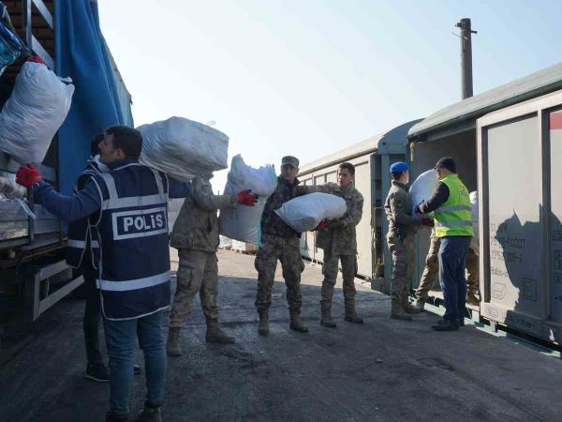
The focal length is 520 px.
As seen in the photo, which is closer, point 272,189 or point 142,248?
point 142,248

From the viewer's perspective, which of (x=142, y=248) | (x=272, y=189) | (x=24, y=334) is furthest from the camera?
(x=24, y=334)

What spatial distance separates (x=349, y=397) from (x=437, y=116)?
14.1 ft

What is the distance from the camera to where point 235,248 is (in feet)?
57.9

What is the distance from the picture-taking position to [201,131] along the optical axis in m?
3.70

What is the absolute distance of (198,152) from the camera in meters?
3.63

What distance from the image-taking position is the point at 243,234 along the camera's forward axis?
4801 millimetres

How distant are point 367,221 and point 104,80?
5525 mm

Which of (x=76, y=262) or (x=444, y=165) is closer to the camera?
(x=76, y=262)

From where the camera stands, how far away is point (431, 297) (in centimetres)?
691

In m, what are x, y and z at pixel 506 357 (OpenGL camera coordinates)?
(2.00, -1.31, -4.73)

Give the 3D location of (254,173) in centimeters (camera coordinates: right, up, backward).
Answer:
(-23, 31, -435)

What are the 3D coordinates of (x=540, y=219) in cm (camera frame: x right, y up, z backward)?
(239, -8, -491)

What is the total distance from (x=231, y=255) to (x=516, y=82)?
11.7 meters

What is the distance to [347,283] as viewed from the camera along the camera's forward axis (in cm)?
609

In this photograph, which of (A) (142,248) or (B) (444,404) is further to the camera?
(B) (444,404)

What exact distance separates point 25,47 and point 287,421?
118 inches

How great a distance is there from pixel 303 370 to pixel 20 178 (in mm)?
2644

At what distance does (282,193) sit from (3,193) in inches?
118

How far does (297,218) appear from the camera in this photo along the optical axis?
520 cm

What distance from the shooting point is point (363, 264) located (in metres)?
9.05

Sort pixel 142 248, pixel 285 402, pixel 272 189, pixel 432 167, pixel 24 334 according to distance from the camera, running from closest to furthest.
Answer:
1. pixel 142 248
2. pixel 285 402
3. pixel 272 189
4. pixel 24 334
5. pixel 432 167

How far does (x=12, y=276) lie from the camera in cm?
393
